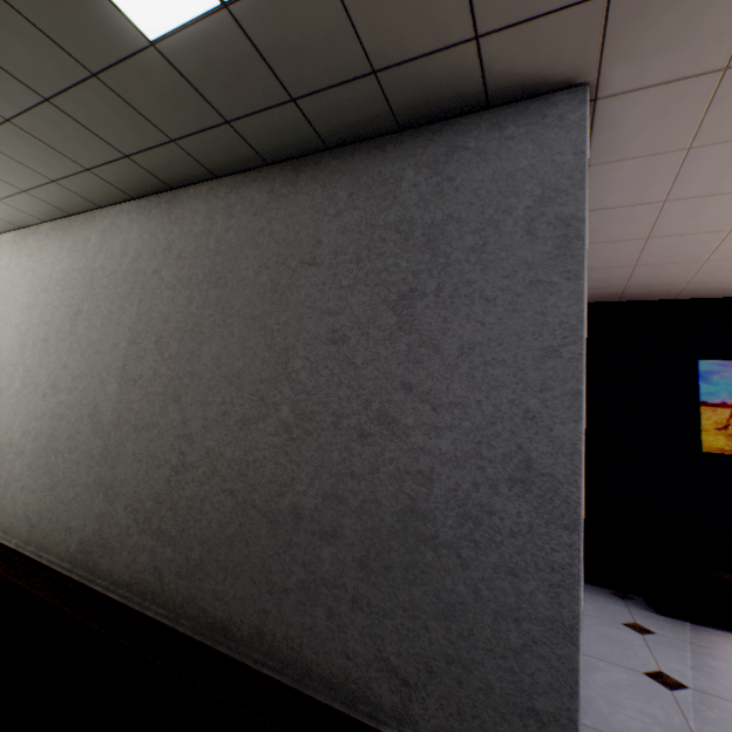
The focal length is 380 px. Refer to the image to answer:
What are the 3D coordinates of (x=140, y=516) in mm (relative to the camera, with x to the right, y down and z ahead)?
(-1484, 991, 2491)

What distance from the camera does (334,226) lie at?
229 centimetres

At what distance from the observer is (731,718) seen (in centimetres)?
196

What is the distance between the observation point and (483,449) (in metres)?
1.66

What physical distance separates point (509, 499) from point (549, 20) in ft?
6.60

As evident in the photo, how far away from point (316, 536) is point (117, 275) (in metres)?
2.79

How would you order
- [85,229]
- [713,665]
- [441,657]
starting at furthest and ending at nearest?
1. [85,229]
2. [713,665]
3. [441,657]

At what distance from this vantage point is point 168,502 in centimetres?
241

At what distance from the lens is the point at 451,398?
177 cm

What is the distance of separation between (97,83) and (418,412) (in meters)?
2.59

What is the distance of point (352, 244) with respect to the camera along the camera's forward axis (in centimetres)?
221

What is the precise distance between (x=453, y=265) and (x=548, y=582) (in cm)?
145

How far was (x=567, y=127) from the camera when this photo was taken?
5.91 ft

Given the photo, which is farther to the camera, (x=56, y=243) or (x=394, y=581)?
(x=56, y=243)

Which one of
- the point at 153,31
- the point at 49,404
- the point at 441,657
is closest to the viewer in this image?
the point at 441,657

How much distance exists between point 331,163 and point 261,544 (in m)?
2.33

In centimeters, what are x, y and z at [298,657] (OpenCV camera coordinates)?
(-32, 141, 183)

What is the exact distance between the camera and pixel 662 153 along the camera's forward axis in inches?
84.3

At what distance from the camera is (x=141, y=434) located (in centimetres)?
266

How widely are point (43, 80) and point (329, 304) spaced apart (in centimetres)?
210

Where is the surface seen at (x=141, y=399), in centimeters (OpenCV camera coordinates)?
(-162, 24, 273)

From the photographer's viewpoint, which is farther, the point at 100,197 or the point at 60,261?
the point at 60,261

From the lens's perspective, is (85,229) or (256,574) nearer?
(256,574)
